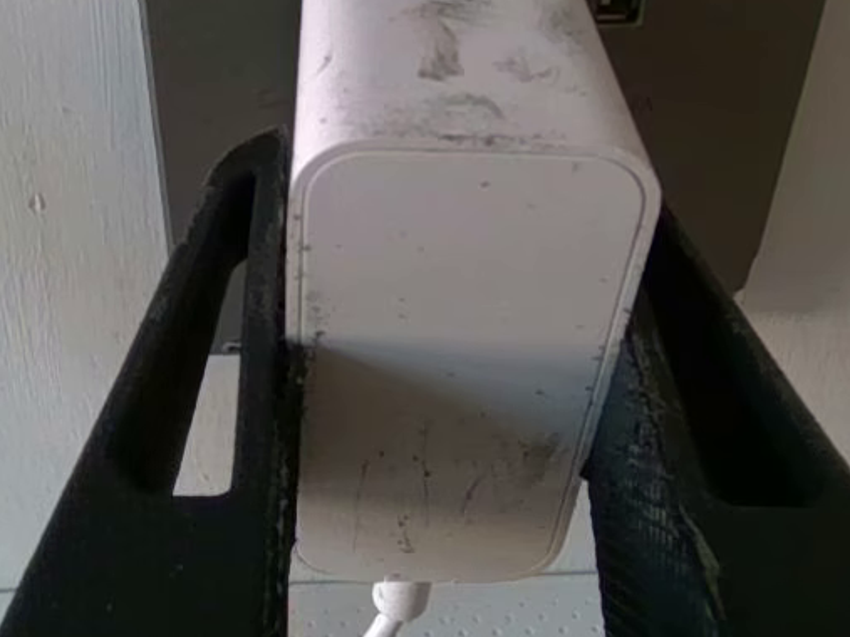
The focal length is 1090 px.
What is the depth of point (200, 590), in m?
0.072
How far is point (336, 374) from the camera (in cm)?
10.1
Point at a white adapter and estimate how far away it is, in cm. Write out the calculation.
Pixel: (475, 181)
Opposite edges: (287, 240), (645, 251)
Size in the image = √((645 - 287)² + (251 - 240)²) = 358 px
True size ≈ 3.0 cm
Distance from the camera = focal length · true size / size in the image = 1090 · 3.0 / 358 = 9.1 cm
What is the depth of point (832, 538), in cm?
7.5
